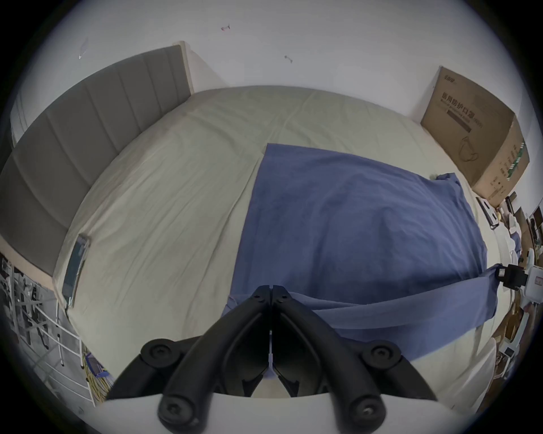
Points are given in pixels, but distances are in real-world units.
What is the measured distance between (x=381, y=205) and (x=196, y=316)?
312 mm

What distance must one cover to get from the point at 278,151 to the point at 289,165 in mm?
49

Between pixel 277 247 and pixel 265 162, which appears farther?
pixel 265 162

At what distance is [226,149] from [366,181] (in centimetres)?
28.9

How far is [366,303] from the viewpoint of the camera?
6.07 inches

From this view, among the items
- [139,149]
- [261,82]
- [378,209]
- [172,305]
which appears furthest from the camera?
[261,82]

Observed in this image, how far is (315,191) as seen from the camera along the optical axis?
24.5 centimetres

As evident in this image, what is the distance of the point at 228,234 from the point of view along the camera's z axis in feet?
0.695

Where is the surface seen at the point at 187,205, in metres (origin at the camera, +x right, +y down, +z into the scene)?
(-0.137, -0.020, 0.238)

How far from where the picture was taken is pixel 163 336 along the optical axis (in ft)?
0.433

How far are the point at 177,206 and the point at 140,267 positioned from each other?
11.6 centimetres

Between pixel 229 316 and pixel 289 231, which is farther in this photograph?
pixel 289 231

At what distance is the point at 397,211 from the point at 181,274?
0.347 meters

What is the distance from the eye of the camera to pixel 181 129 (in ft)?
1.317

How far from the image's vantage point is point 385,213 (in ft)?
0.719

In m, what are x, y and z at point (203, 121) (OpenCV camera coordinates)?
(-0.215, -0.302, 0.417)

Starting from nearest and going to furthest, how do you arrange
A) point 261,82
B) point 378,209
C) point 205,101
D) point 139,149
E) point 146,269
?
point 146,269
point 378,209
point 139,149
point 205,101
point 261,82

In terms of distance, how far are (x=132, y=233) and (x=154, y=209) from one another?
6.0 centimetres

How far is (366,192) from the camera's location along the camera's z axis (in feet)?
0.794

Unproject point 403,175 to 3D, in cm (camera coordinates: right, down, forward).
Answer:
(29.9, -9.6, 27.7)

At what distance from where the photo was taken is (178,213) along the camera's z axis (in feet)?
0.754

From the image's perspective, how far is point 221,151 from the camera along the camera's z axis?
0.315m

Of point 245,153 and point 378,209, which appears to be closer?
point 378,209
